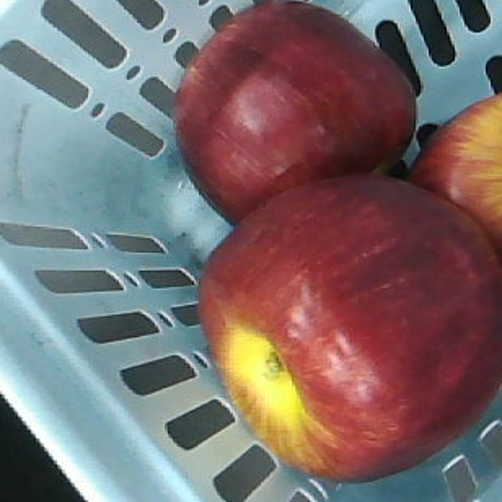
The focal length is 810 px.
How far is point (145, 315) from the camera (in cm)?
23.8
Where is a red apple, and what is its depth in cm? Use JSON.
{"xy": [289, 100], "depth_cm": 25.1}
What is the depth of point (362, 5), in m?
0.319
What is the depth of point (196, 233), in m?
0.318
